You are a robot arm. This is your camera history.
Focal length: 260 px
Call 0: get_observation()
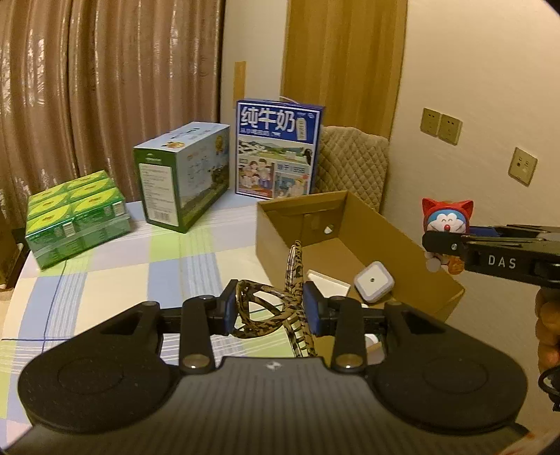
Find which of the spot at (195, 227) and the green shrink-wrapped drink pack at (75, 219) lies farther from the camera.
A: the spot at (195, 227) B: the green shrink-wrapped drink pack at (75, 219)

A

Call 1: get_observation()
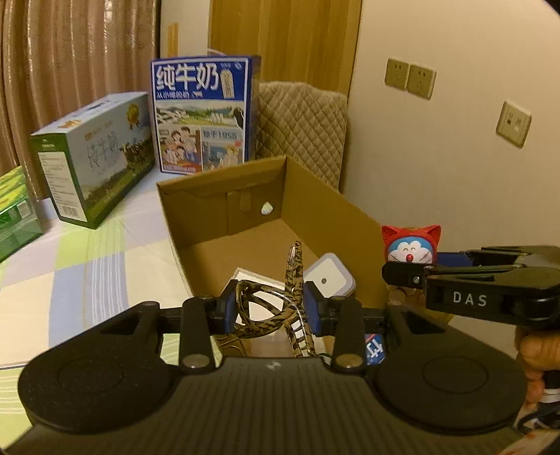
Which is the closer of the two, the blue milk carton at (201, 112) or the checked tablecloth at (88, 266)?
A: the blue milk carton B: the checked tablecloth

B

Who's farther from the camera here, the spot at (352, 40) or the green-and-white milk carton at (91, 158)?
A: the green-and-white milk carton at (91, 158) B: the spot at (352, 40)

B

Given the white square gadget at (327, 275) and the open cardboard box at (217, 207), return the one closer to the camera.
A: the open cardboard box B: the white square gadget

B

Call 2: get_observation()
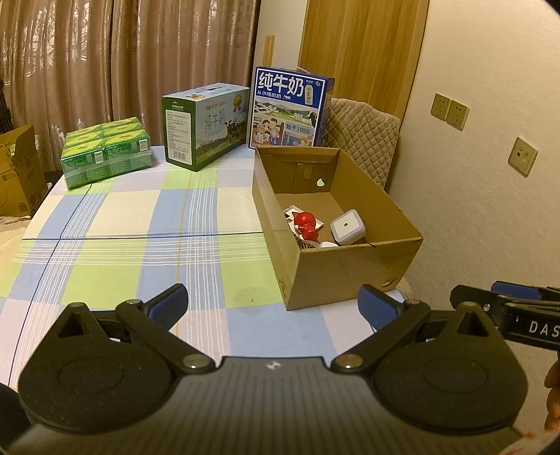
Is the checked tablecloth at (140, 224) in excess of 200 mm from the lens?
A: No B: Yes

B

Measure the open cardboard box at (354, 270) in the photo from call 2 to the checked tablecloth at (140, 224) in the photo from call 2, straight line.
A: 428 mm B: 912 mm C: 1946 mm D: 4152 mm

A

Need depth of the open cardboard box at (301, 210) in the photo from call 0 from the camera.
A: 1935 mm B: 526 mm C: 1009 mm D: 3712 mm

B

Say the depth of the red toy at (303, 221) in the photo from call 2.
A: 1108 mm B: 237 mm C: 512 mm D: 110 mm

C

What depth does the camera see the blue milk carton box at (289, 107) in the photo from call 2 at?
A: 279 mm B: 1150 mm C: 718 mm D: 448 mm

C

